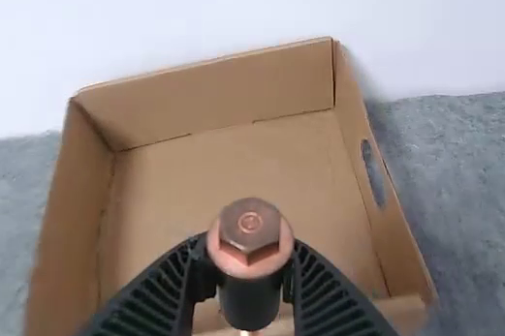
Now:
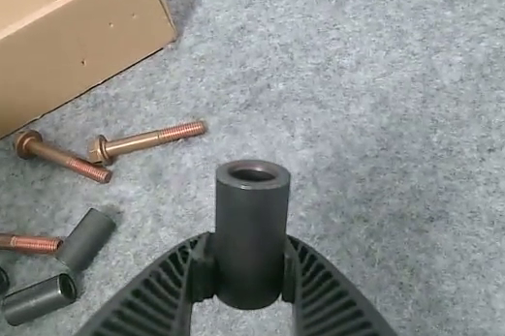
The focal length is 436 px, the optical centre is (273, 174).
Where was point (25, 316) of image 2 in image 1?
out of view
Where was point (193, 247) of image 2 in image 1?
on the gripper
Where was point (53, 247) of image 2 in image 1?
out of view
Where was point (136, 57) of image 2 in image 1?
out of view
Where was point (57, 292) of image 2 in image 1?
out of view
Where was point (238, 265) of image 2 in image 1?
moved
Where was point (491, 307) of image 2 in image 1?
out of view
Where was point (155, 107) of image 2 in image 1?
out of view
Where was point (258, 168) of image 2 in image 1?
moved
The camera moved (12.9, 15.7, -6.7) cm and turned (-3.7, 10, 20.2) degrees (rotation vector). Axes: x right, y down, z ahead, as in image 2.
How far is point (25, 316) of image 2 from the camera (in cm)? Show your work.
In image 1: out of view, so can't triangulate
Depth by eye ≈ 23.9 cm
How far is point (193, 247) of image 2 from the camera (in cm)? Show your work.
In image 1: it moves with the camera, so can't triangulate
Depth by eye ≈ 12.6 cm
